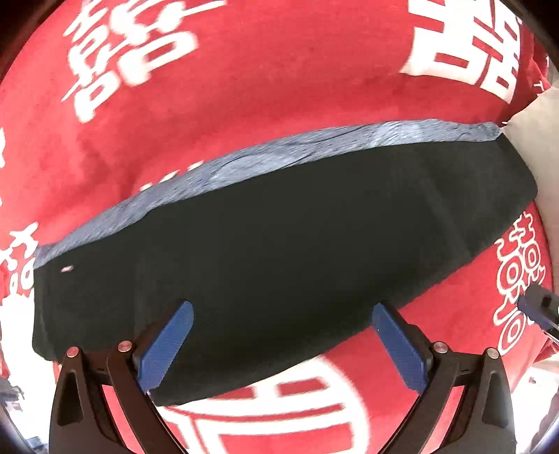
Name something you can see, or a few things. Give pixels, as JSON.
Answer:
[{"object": "plush red blanket", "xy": [280, 87]}, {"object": "pants", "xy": [280, 251]}]

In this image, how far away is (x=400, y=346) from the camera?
2.74 inches

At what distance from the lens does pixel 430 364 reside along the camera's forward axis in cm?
4.9

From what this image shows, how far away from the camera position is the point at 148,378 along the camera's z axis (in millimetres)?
60

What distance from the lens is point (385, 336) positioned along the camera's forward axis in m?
0.086

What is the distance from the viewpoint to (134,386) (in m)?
0.047

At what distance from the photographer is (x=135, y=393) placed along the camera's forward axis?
0.043 m

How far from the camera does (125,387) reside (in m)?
0.044

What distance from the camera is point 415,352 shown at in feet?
0.185
